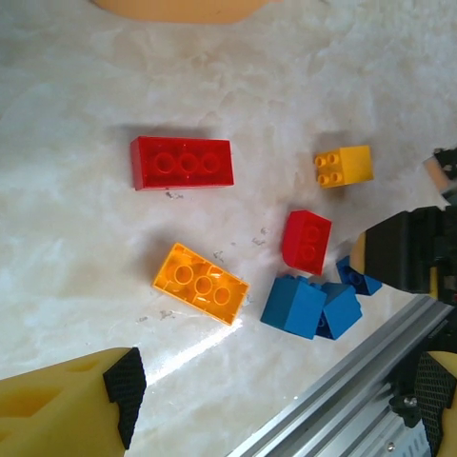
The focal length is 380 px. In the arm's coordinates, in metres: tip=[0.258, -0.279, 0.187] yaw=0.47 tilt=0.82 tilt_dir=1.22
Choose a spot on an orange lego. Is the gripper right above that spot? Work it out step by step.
Orange lego: at (187, 276)
Where the gripper would land: (104, 301)
Error right in the image ~ 0.045 m
Error up in the image ~ 0.015 m
Image right, in the arm's axes = (cos(yaw), sin(yaw)) = (cos(0.47), sin(0.47)) = (0.892, 0.453)
Image up, in the arm's axes = (-sin(yaw), cos(yaw)) = (-0.453, 0.892)
Move = error right * image right + error up * image up = 0.045 * (0.892, 0.453) + 0.015 * (-0.453, 0.892) = (0.033, 0.034) m
New position = tip + move = (0.258, -0.279) + (0.033, 0.034) = (0.291, -0.245) m
Distance to move = sqrt(0.033**2 + 0.034**2) = 0.047 m
Lined up (within 0.02 m)? 0.047 >= 0.02, so no
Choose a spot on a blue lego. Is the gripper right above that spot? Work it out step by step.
Blue lego: at (295, 302)
Where the gripper would land: (104, 301)
Error right in the image ~ 0.127 m
Error up in the image ~ -0.005 m
Image right, in the arm's axes = (cos(yaw), sin(yaw)) = (cos(0.47), sin(0.47)) = (0.892, 0.453)
Image up, in the arm's axes = (-sin(yaw), cos(yaw)) = (-0.453, 0.892)
Move = error right * image right + error up * image up = 0.127 * (0.892, 0.453) + (-0.005) * (-0.453, 0.892) = (0.116, 0.053) m
New position = tip + move = (0.258, -0.279) + (0.116, 0.053) = (0.374, -0.226) m
Distance to move = sqrt(0.116**2 + 0.053**2) = 0.128 m
Lined up (within 0.02 m)? 0.128 >= 0.02, so no
